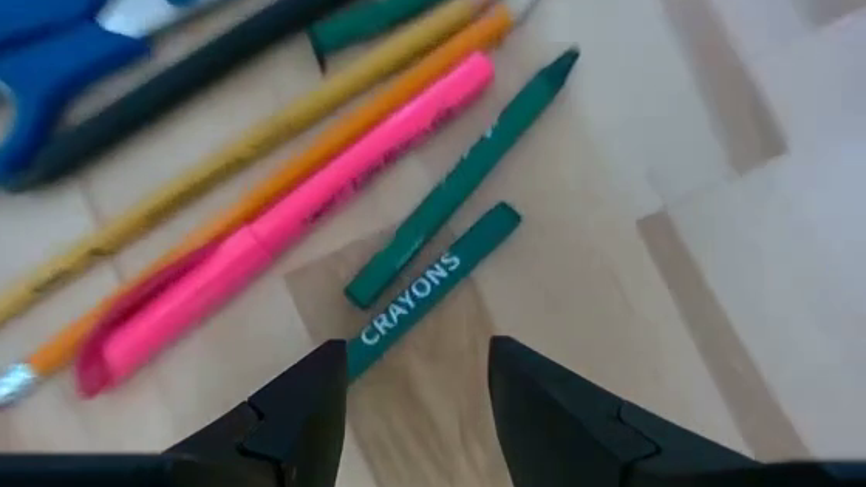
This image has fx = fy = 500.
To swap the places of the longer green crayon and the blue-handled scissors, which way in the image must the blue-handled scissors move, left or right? right
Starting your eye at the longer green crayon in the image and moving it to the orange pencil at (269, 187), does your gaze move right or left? left
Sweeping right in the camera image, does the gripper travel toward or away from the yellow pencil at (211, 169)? away from
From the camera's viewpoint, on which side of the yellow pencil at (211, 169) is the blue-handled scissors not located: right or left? right
